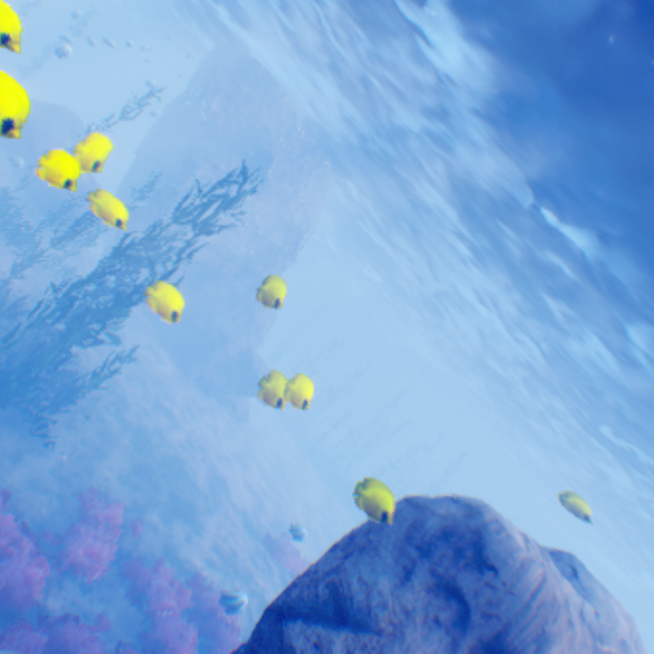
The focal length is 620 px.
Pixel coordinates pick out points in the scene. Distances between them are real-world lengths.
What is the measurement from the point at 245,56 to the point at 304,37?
11.0 m

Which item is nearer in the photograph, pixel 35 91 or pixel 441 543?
pixel 441 543

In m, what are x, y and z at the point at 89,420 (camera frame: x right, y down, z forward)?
(-6.99, 2.55, 18.62)

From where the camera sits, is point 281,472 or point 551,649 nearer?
point 551,649

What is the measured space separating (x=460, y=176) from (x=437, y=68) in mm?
4801

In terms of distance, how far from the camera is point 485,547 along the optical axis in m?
8.08

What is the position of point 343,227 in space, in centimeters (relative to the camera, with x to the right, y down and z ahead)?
(122, -785, 4640)

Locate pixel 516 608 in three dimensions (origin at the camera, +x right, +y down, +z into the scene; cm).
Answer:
(219, 316, 794)

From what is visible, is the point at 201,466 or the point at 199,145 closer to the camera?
the point at 201,466

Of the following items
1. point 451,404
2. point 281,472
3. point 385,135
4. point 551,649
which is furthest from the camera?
point 451,404

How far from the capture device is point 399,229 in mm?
31491

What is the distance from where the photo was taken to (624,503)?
35574mm

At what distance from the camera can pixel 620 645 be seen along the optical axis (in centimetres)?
867

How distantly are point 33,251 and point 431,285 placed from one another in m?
21.1

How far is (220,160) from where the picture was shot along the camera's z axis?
96.8ft

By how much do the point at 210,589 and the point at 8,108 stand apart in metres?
14.2

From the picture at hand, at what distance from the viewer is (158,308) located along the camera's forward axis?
8.72m

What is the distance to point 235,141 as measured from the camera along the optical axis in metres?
30.9

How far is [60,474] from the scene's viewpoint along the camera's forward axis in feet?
53.5

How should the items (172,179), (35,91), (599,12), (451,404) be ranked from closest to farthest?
(599,12) → (172,179) → (35,91) → (451,404)

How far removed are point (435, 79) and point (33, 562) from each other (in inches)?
555

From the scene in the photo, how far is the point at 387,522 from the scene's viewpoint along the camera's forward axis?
26.4 feet

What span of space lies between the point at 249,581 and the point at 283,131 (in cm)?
2130
